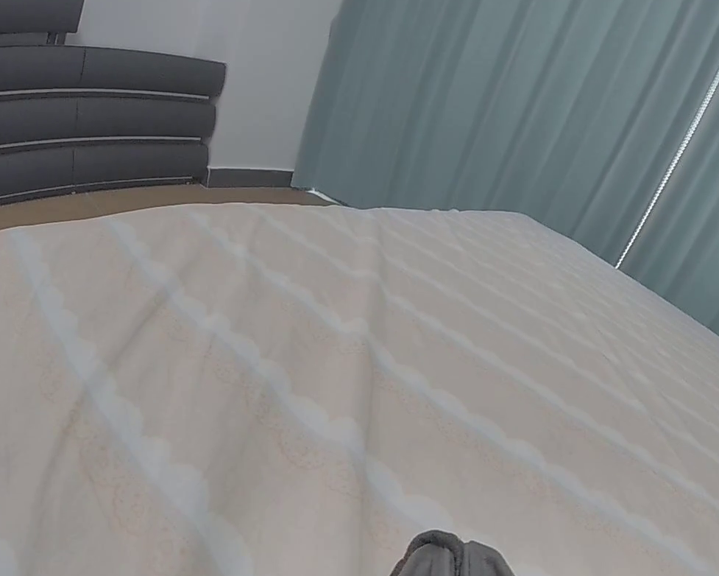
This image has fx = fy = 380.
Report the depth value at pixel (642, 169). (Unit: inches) Close to 41.3 in.
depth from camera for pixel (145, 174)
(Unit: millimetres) Close to 1592 mm.
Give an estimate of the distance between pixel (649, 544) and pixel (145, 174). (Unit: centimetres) About 191.7 cm apart.
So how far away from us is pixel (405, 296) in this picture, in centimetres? 33.6 cm or so.
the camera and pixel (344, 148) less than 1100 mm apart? nope
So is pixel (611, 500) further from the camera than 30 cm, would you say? nope
